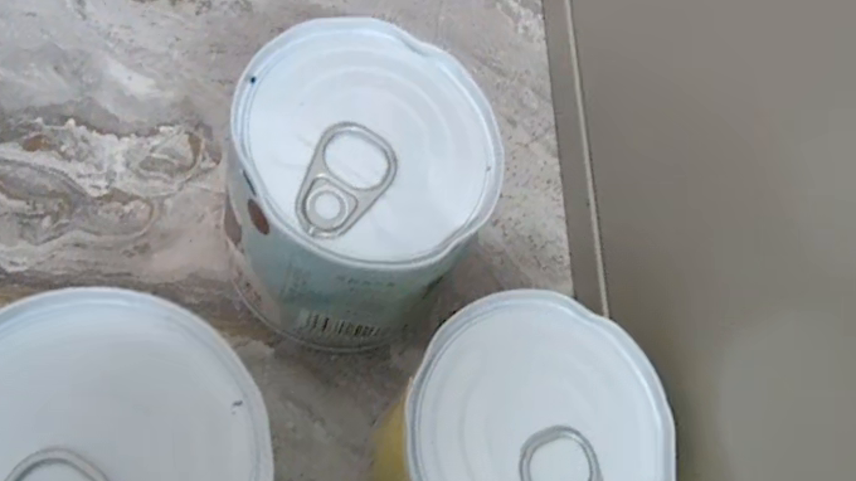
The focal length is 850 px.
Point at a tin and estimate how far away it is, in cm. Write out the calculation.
Pixel: (364, 136)
Opposite edges: (228, 180), (500, 189)
Span in pixels = sqrt((500 - 228)^2 + (189 - 180)^2) = 272 px
True span: about 7.3 cm
Depth = focal length * true span / span in pixels = 850 * 7.3 / 272 = 22.8 cm
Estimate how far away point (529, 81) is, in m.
0.340
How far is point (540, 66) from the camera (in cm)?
34.5
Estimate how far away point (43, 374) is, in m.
0.184
